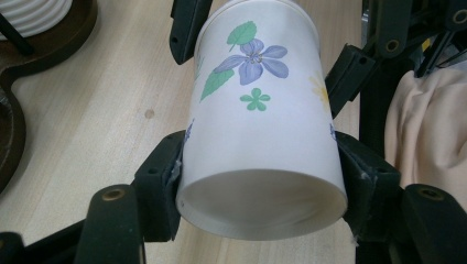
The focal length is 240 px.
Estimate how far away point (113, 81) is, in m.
0.160
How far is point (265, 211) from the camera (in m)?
0.073
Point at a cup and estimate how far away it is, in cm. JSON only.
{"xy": [261, 190], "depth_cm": 6.3}
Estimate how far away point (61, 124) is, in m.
0.145
